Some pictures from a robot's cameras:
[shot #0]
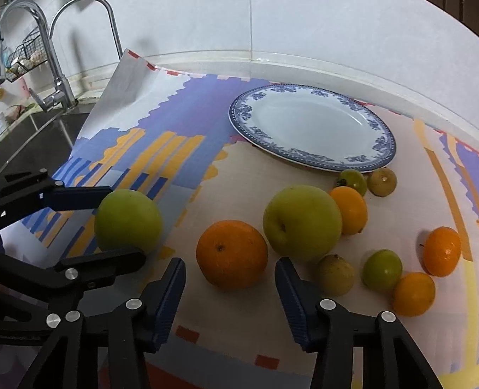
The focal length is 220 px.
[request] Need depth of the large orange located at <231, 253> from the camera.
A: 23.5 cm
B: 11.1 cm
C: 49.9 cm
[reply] B
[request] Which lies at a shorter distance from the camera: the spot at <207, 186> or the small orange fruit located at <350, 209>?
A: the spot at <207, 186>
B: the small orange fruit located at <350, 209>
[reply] B
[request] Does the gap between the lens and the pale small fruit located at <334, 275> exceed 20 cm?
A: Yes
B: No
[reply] B
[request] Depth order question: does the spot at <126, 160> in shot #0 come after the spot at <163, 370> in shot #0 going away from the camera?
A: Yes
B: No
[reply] A
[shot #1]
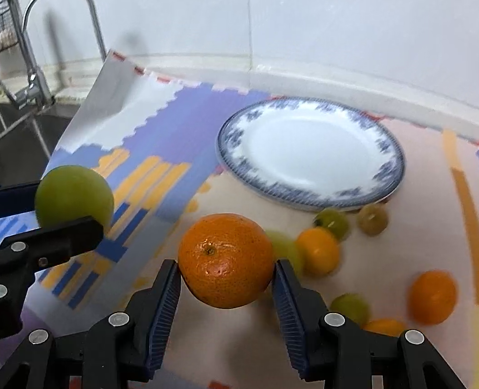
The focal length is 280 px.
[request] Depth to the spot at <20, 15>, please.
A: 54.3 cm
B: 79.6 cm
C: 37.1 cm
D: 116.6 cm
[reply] C
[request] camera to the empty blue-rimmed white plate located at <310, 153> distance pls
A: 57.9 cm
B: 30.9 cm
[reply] B
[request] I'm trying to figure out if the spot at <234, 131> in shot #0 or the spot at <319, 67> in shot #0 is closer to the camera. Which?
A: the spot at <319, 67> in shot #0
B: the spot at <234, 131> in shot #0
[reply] B
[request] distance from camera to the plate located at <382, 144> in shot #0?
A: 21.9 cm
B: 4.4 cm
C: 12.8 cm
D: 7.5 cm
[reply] A
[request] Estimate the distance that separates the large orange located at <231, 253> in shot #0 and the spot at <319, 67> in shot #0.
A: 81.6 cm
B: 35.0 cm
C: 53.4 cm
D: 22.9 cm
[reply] B
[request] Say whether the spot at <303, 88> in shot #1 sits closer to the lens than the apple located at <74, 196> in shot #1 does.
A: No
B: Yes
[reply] A
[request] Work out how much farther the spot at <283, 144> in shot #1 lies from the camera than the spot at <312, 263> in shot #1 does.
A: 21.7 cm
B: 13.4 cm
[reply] B
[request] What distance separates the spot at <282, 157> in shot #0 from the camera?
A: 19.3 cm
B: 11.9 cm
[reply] A
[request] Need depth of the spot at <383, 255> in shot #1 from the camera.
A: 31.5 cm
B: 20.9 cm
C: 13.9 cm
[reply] B
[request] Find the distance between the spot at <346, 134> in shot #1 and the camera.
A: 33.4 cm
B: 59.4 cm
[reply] A
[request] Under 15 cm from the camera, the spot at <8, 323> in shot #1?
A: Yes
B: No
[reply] A
